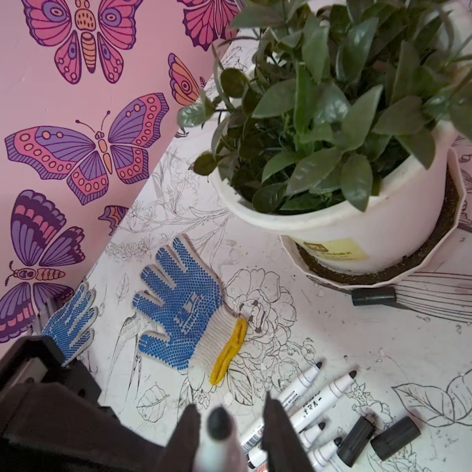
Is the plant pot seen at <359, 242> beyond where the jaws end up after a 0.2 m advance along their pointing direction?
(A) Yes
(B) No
B
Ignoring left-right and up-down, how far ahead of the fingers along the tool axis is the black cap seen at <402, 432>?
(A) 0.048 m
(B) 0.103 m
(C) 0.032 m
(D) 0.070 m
D
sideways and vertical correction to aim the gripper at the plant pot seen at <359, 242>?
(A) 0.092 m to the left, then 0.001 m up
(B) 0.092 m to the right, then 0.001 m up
B
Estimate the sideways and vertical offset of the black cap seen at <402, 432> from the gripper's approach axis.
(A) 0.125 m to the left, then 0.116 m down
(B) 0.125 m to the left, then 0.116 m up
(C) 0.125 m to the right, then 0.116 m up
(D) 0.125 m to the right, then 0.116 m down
D
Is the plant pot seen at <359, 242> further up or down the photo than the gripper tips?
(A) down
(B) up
B
